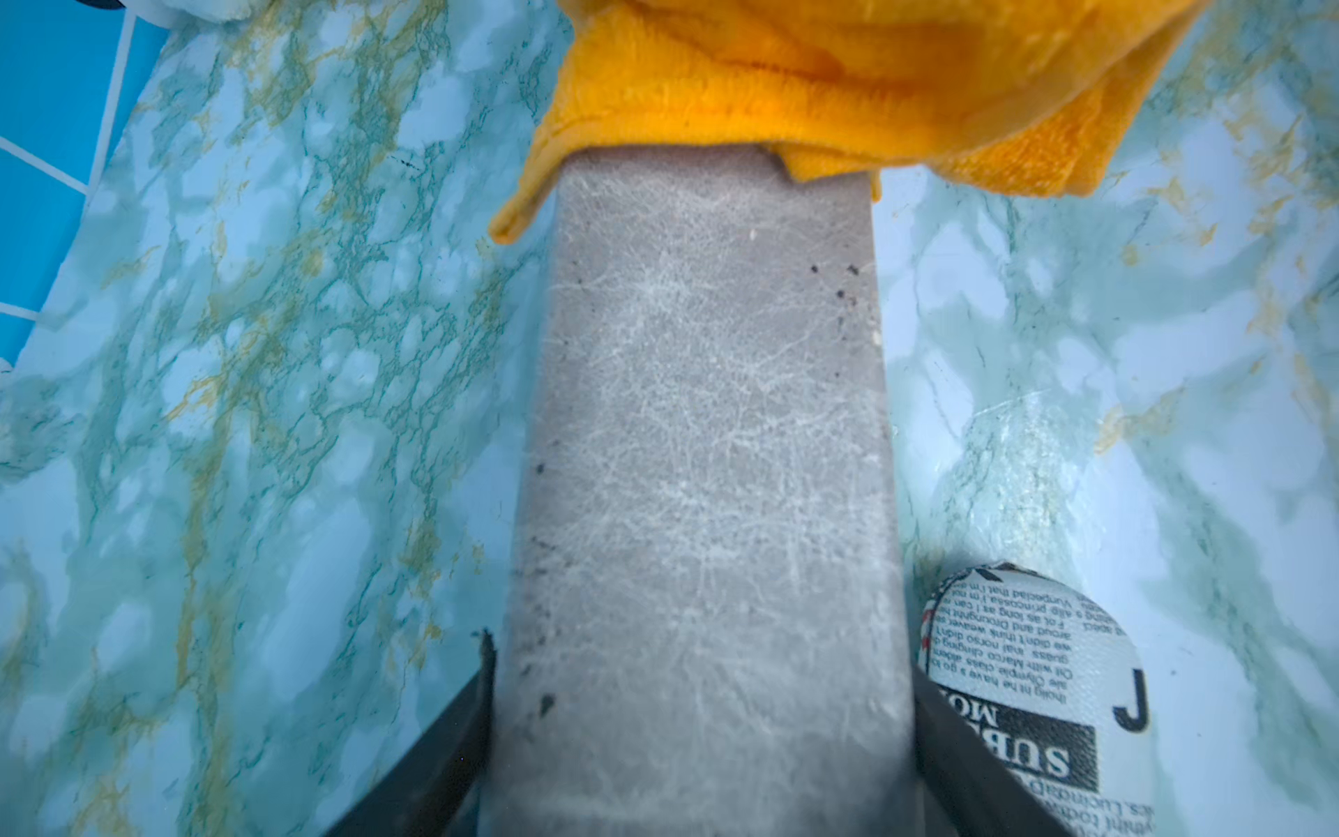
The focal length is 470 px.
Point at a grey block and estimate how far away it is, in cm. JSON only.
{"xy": [704, 684], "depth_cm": 7.2}
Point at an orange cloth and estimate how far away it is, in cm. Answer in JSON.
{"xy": [997, 91], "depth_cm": 6.9}
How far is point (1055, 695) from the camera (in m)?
0.143
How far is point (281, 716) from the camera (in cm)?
20.9
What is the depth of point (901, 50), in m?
0.072
